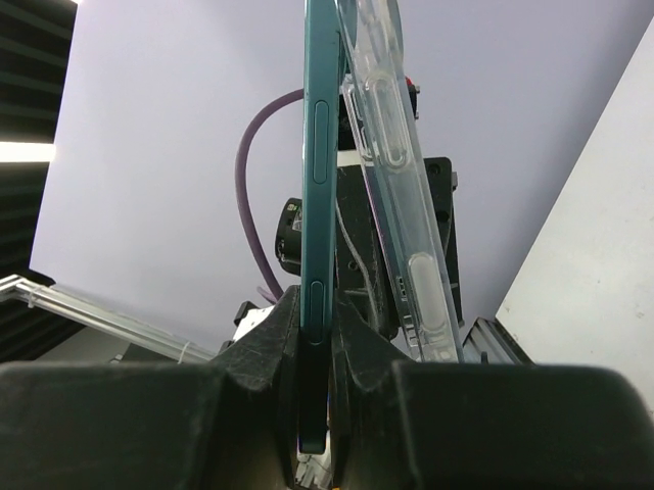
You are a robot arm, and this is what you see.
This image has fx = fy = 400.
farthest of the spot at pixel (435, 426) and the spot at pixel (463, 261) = spot at pixel (463, 261)
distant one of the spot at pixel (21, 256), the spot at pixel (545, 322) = spot at pixel (21, 256)
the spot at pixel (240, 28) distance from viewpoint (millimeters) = 705
